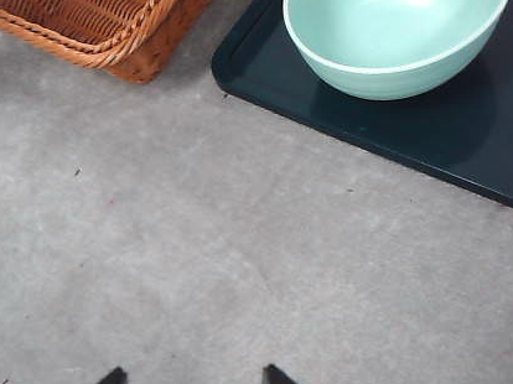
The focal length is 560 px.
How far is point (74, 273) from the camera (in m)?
0.38
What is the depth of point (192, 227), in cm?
36.0
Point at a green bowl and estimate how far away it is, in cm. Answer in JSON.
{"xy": [387, 26], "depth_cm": 36.5}
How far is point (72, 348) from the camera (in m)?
0.35
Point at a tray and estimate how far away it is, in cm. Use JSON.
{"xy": [495, 134], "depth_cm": 31.3}
